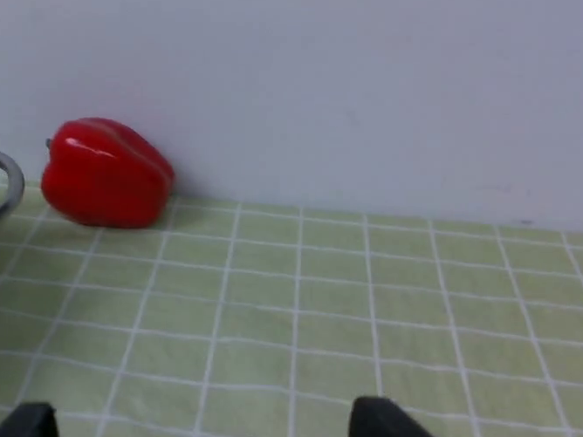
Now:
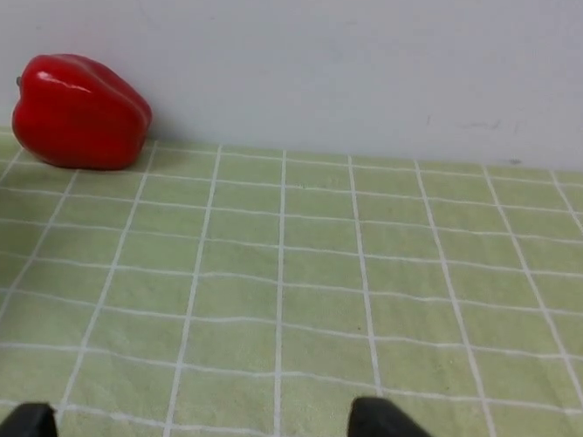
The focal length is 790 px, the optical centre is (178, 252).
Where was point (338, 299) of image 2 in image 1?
[349, 367]
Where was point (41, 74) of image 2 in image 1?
[69, 140]
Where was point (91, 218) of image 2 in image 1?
[113, 279]
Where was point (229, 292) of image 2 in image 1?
[244, 358]
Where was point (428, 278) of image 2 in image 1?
[438, 346]
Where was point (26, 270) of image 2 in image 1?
[51, 333]
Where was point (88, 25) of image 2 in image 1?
[113, 89]
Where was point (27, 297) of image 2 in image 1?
[52, 362]
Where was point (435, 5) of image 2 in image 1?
[447, 75]
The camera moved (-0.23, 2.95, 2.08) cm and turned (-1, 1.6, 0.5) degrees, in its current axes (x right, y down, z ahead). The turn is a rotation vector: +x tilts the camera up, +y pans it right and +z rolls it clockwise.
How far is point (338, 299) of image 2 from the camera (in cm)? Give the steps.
In image 1: (349, 367)
Lens distortion: small
Without the rotation = (349, 367) rotated by (1, -1.6, -0.5) degrees = (327, 351)
Disparity in y = 351 - 299 = 52 px
Pixels from centre = 351 - 252 = 99 px
Depth = (focal length × move down - pixels from centre × move ahead) / disparity = (790 × 2.95 - 99 × 2.08) / 52 = (2330.5 - 205.92) / 52 = 2124.58 / 52 = 40.9 cm
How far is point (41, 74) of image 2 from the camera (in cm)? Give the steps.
In image 1: (69, 140)
Lens distortion: small
Without the rotation = (69, 140) rotated by (1, -1.6, -0.5) degrees = (45, 126)
Disparity in y = 126 - 74 = 52 px
Pixels from centre = 126 - 252 = -126 px
Depth = (focal length × move down - pixels from centre × move ahead) / disparity = (790 × 2.95 - (-126) × 2.08) / 52 = (2330.5 - (-262.08)) / 52 = 2592.58 / 52 = 49.9 cm
